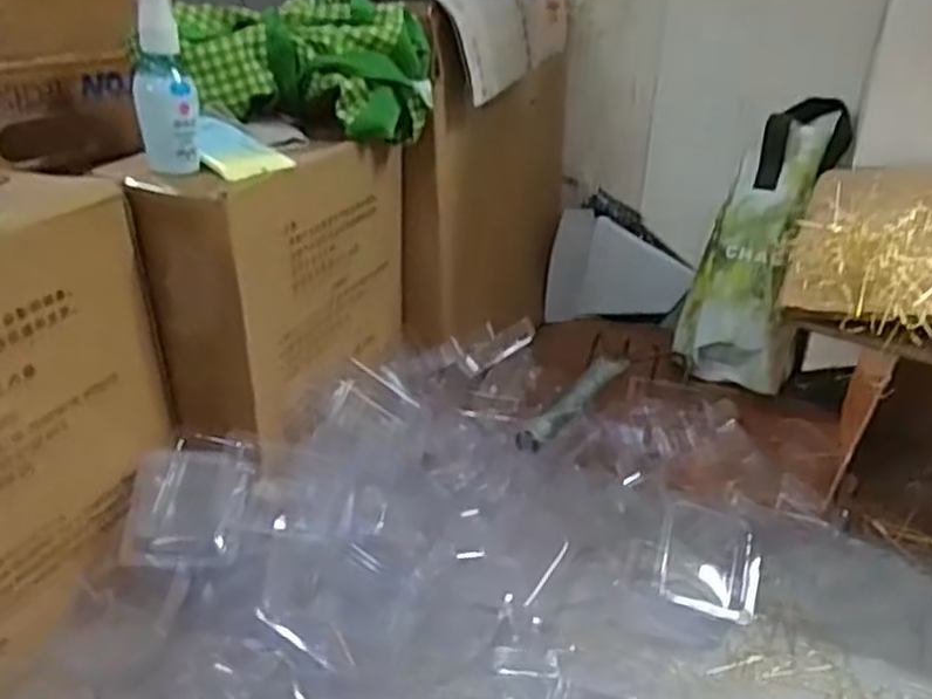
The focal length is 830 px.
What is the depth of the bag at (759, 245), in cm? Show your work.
Endpoints: (811, 97), (738, 387)
True span ≈ 32.8 cm
Apparent span = √((811 - 738)² + (387 - 97)²) = 299 px
Depth = focal length × true span / apparent span = 830 × 32.8 / 299 = 91.1 cm
